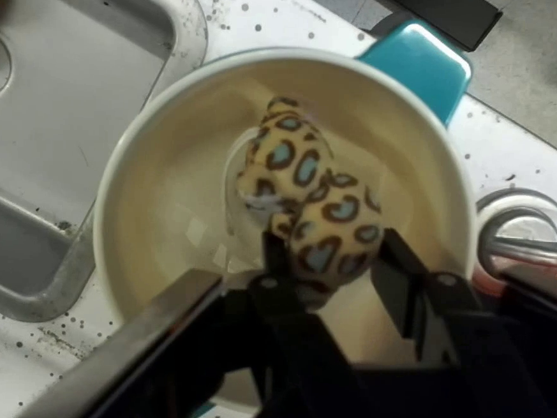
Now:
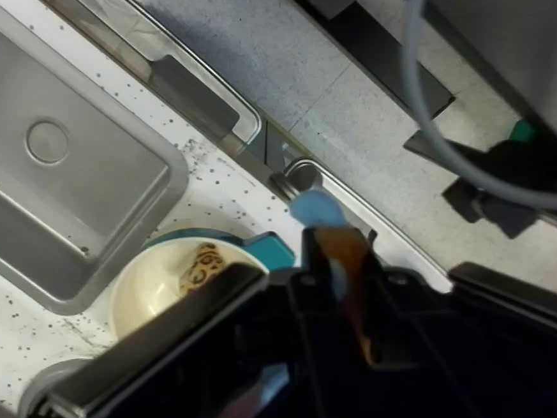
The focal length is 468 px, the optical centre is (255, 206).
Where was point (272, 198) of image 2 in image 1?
[359, 37]
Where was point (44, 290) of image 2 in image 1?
out of view
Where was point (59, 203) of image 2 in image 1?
[13, 158]
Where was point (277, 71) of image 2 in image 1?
hidden
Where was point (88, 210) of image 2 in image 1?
[59, 161]
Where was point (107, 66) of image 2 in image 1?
out of view
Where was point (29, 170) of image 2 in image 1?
out of view
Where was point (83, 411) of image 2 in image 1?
on the gripper
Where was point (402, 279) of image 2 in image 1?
on the gripper
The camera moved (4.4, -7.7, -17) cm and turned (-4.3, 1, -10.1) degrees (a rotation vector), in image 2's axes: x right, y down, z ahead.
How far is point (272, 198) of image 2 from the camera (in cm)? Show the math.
Match in image 1: (359, 37)
Lens distortion: small
Corrected for the turn = (359, 37) rotated by (4.3, -1, 10.1) degrees = (385, 18)
Parallax in y = 18 − 198 = -180 px
Pixels from centre = 18 − 206 = -188 px
Depth = (focal length × move down − pixels from centre × move ahead) ÷ parallax = (468 × (-7.7) − (-188) × (-17)) ÷ (-180) = (-3603.6 − 3196) ÷ (-180) = -6799.6 ÷ (-180) = 37.8 cm
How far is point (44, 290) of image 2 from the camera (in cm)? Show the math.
Match in image 1: out of view, so can't triangulate
Depth ≈ 41.3 cm
